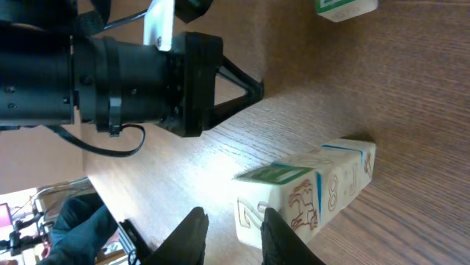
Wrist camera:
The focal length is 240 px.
Q: Up or down, and how much, to bring the fingers in line with the block at (338, 10) in the wrist camera picture?
A: Up 7.9 cm.
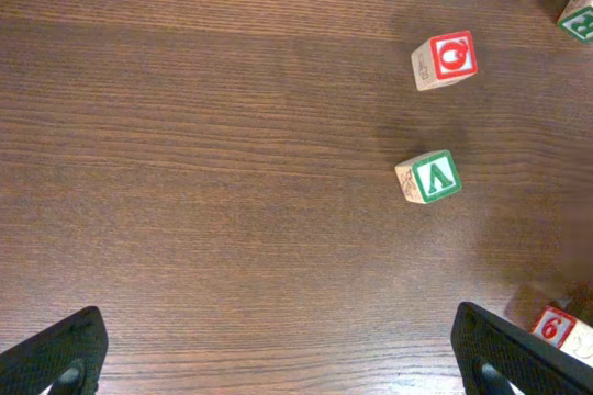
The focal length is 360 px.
Q: Up or down, and how much, to bring the fingers in line with the block at (443, 59) in the wrist camera picture?
A: Up 5.1 cm.
